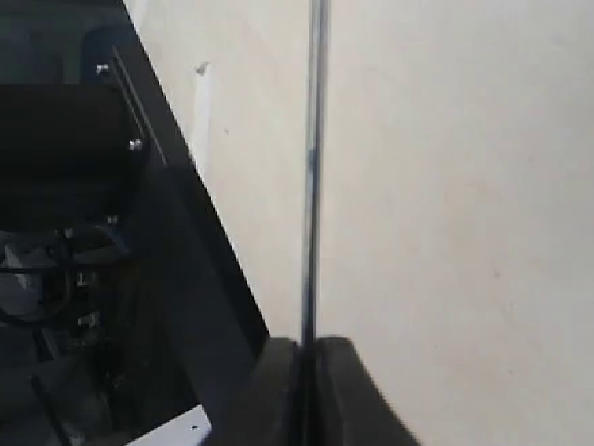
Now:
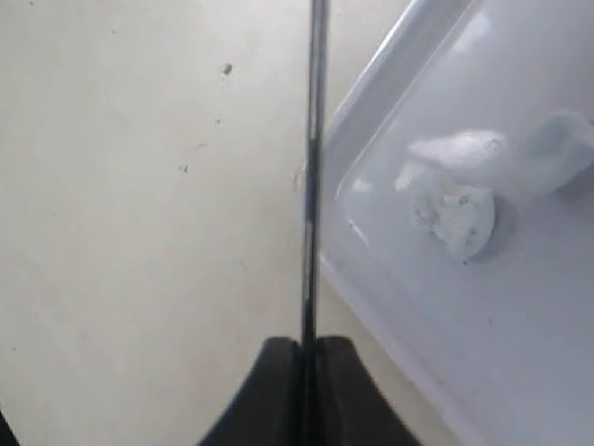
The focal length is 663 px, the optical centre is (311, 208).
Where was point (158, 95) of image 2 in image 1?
out of view
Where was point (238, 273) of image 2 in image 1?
[545, 56]
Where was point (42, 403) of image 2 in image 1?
[253, 197]
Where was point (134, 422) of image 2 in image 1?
[358, 239]
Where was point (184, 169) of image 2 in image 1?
out of view
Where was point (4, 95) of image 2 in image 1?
out of view
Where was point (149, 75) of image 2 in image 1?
out of view
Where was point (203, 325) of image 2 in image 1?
[472, 129]
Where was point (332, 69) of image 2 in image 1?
out of view
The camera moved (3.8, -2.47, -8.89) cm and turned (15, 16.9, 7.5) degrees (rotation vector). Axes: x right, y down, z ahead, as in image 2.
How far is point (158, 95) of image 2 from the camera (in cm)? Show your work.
Same point in image 1: out of view, so can't triangulate
Depth by eye: about 33.8 cm
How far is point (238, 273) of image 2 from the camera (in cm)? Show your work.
Same point in image 1: (545, 56)
Lens distortion: small
With the camera's turn undone = (545, 56) rotated by (-15, -16.9, -7.5) degrees = (328, 222)
Parallax in x = 328 - 238 = 90 px
Pixels from centre = 328 - 311 = 17 px
Depth = (focal length * move right - pixels from centre * move ahead) / parallax = (663 * 3.8 - 17 * (-8.89)) / 90 = (2519.4 - (-151.13)) / 90 = 2670.53 / 90 = 29.7 cm
